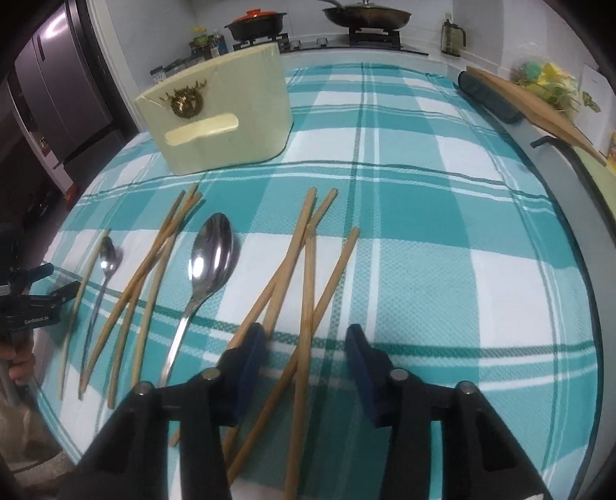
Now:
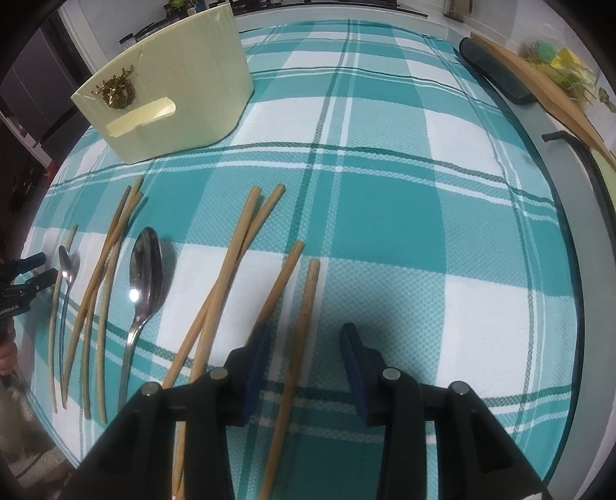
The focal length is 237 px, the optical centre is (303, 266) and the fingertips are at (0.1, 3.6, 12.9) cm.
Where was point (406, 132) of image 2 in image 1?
[423, 152]
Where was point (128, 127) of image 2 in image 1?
[188, 137]
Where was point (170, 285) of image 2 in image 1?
[234, 267]
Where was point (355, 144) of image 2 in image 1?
[386, 162]
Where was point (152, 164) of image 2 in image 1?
[205, 175]
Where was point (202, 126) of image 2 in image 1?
[257, 144]
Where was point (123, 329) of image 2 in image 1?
[175, 309]
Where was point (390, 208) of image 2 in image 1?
[420, 205]
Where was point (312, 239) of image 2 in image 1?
[364, 227]
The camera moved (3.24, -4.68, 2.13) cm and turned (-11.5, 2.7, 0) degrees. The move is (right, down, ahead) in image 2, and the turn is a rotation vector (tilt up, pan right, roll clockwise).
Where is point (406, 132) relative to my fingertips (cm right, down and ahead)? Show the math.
Same point in image 1: (423, 152)
Lens distortion: noticeable, but triangulation still works here
Corrected for the turn = (423, 152) rotated by (11.5, -2.7, 0) degrees = (424, 90)
Shift in y = 90 - 132 = -42 px
Pixels from centre = 90 - 266 = -176 px
Depth = (focal length * move down - pixels from centre * move ahead) / shift = (237 * (-4.68) - (-176) * 2.13) / (-42) = (-1109.16 - (-374.88)) / (-42) = -734.28 / (-42) = 17.5 cm
Right of the camera ~ 9.3 cm
Down from the camera ~ -12.1 cm
From the fingertips = (right, down, depth) - fingertips = (9.3, -12.1, 17.5) - (0.1, 3.6, 12.9) = (9.2, -15.7, 4.6) cm
Between the fingers? no
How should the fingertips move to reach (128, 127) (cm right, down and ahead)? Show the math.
Same point in image 1: (188, 137)
Lens distortion: too large to triangulate
Depth by eye ~ 15.1 cm
Right of the camera ~ -17.0 cm
Down from the camera ~ -13.4 cm
From the fingertips = (right, down, depth) - fingertips = (-17.0, -13.4, 15.1) - (0.1, 3.6, 12.9) = (-17.1, -17.0, 2.2) cm
Between the fingers? no
